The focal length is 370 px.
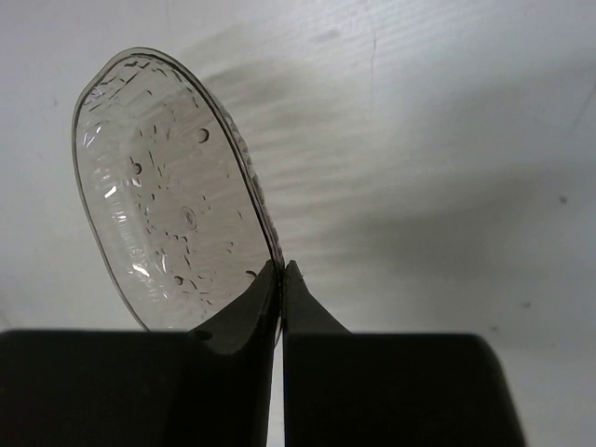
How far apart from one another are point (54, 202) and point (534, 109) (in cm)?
33.1

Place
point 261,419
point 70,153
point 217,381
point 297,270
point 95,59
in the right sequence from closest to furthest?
point 217,381 → point 261,419 → point 297,270 → point 95,59 → point 70,153

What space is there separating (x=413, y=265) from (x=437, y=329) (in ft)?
0.139

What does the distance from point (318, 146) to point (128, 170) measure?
0.319 ft

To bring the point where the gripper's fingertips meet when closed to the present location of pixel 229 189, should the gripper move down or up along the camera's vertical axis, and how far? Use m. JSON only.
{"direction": "up", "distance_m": 0.034}

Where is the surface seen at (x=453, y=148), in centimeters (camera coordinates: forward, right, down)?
(16.6, 7.1, -3.7)

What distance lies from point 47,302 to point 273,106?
327 mm

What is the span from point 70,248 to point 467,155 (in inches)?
12.37

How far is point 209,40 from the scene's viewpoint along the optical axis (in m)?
0.189

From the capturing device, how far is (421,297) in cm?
20.4

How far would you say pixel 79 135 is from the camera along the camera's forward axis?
187 mm

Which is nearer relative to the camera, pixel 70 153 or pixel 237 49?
pixel 237 49

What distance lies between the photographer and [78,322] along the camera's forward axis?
0.358m

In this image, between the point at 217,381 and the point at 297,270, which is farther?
the point at 297,270

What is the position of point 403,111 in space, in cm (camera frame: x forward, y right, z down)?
(16.8, 4.9, -5.5)

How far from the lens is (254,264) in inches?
6.61

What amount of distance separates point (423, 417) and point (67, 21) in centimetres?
27.9

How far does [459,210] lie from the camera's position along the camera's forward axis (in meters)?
0.177

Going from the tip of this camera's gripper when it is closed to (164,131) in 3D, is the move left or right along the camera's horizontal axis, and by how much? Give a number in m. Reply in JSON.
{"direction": "left", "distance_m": 0.055}

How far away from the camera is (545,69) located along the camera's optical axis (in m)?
0.142

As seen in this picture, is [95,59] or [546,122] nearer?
[546,122]

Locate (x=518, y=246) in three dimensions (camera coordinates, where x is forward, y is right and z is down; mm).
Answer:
(173, 105, 8)

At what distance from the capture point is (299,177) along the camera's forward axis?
202 millimetres

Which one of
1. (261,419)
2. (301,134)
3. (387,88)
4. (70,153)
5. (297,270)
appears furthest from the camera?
(70,153)

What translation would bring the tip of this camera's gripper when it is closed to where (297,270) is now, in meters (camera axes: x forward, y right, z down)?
(-0.017, 0.006, -0.002)

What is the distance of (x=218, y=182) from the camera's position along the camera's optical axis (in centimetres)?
16.4

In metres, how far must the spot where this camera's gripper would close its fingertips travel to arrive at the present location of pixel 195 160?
0.064
